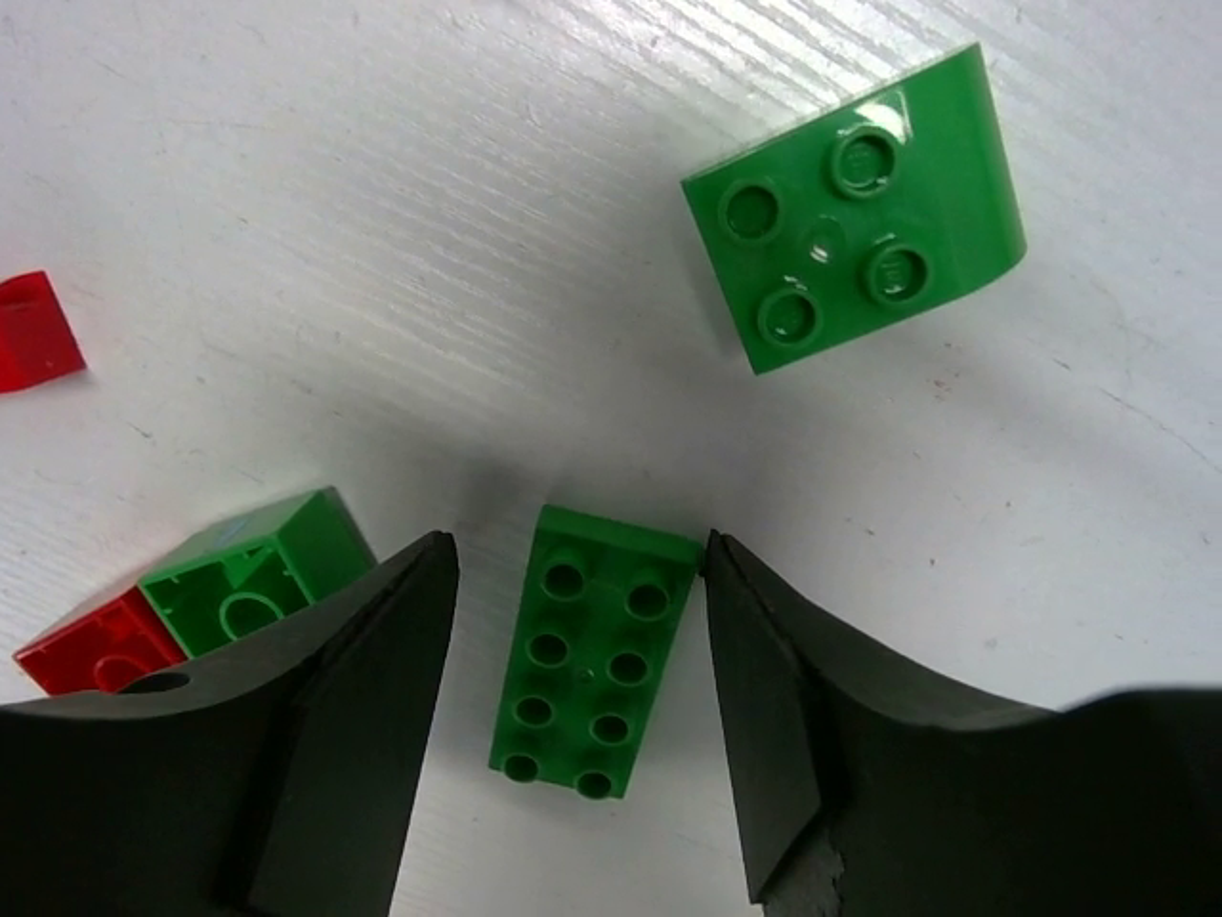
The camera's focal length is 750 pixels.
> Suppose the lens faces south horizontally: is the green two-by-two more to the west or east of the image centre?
west
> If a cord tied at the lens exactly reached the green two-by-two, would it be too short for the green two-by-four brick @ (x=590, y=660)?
yes
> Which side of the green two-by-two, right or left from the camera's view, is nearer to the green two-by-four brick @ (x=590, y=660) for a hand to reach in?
left
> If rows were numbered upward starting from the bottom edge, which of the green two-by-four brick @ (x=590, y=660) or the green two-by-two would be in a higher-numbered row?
the green two-by-two
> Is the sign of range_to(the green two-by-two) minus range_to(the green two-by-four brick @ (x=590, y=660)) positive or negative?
negative
